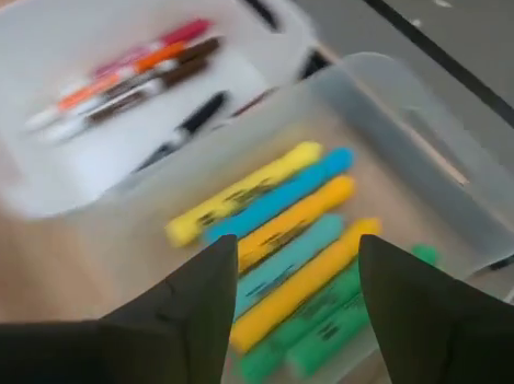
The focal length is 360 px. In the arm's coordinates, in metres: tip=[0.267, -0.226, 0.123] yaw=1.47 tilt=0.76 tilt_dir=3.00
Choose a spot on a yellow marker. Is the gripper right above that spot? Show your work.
Yellow marker: pixel (266, 314)
Going straight down, the gripper lands at: (278, 293)
Error right in the picture: about -0.008 m
Error up in the picture: about -0.012 m
Picture right, in the arm's axes = (cos(yaw), sin(yaw)) = (cos(1.47), sin(1.47)) = (0.101, 0.995)
Picture up, in the arm's axes = (-sin(yaw), cos(yaw)) = (-0.995, 0.101)
Move = error right * picture right + error up * picture up = -0.008 * (0.101, 0.995) + (-0.012) * (-0.995, 0.101) = (0.011, -0.009) m
Target = tip + move = (0.267, -0.226) + (0.011, -0.009) = (0.278, -0.235) m
Distance to move = sqrt(0.011^2 + (-0.009)^2) = 0.014 m
Lined up (within 0.02 m)? 0.014 < 0.02, so yes
